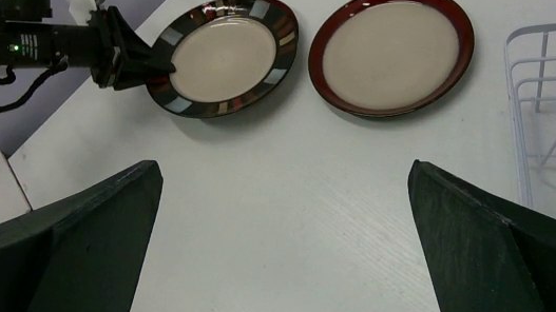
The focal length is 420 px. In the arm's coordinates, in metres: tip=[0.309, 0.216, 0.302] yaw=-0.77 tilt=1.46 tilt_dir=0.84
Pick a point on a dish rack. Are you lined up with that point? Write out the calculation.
Dish rack: pixel (554, 166)
Going straight down, the gripper lands at: (402, 304)
Offset right in the image ≈ 0.159 m
Offset up in the image ≈ 0.110 m
Image right, in the arm's axes = (cos(yaw), sin(yaw)) = (cos(-0.77), sin(-0.77)) = (0.718, -0.696)
Image up, in the arm's axes = (-sin(yaw), cos(yaw)) = (0.696, 0.718)
Move = offset right × image right + offset up × image up = 0.159 × (0.718, -0.696) + 0.110 × (0.696, 0.718) = (0.191, -0.032) m
Target = tip + move = (0.309, 0.216) + (0.191, -0.032) = (0.500, 0.184) m
Distance to move = √(0.191² + (-0.032)²) = 0.194 m
Lined up (within 0.02 m)? 0.194 ≥ 0.02, so no
